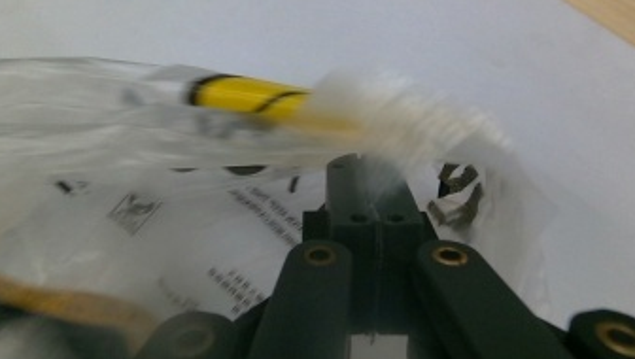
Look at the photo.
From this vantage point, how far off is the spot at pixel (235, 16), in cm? 25.3 centimeters
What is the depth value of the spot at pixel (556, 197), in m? 0.179 meters
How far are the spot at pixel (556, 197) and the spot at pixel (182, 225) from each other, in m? 0.169 meters
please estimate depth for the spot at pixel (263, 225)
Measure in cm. 18.8 centimeters
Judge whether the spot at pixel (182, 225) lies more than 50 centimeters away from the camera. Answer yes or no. No
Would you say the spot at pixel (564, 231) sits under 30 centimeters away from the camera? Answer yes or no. Yes
